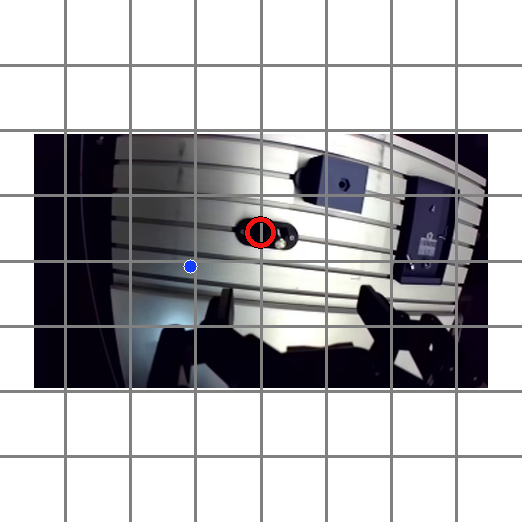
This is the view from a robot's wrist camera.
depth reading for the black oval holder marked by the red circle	41.8 centimeters.
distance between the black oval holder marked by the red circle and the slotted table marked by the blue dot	13.5 centimeters.
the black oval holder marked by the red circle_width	4.5 centimeters.
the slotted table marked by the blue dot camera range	44.4 centimeters.
